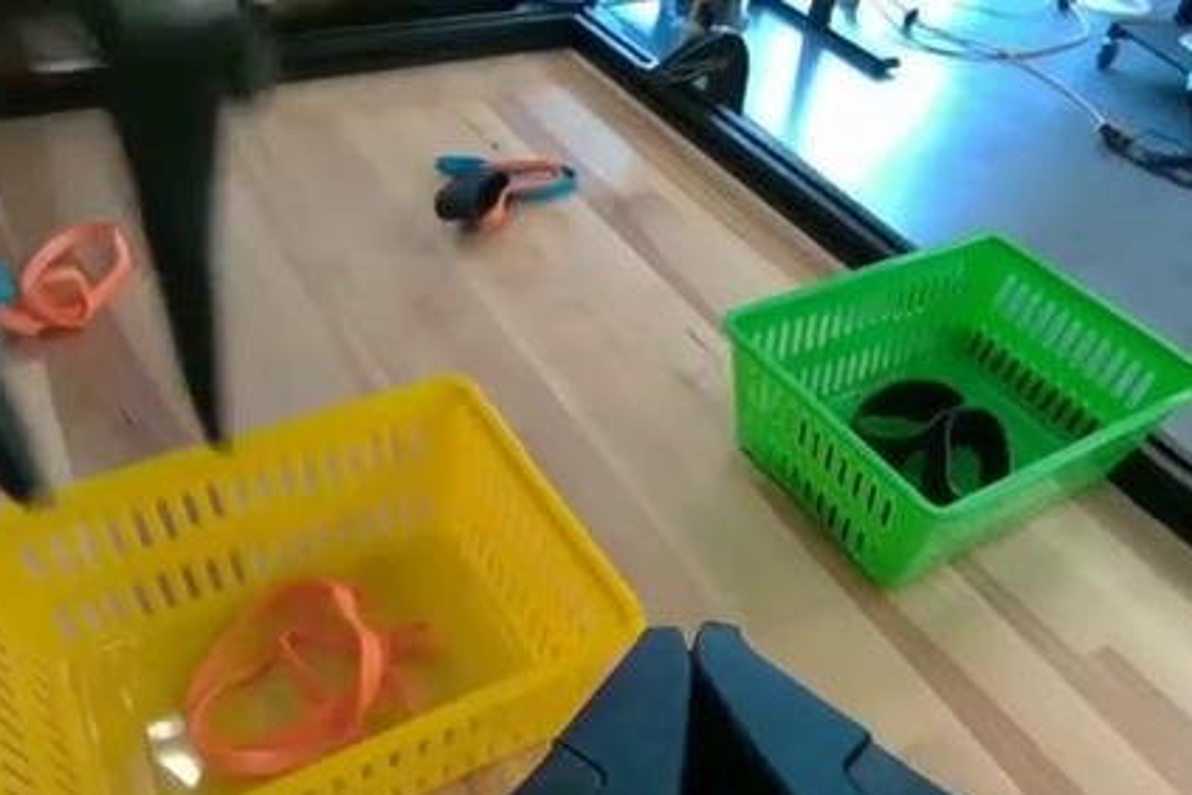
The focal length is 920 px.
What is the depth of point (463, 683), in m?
0.277
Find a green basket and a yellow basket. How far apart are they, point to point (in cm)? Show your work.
Green basket: pixel (965, 314), depth ≈ 40.2 cm
Yellow basket: pixel (387, 494), depth ≈ 29.7 cm
Offset in the image plane ≈ 24.2 cm
Depth offset = 40.2 − 29.7 = 10.5 cm
Total distance = √(offset in the image plane² + depth offset²) = √(24.2² + 10.5²) = 26.4 cm
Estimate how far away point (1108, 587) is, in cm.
33.4
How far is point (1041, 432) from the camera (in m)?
0.384
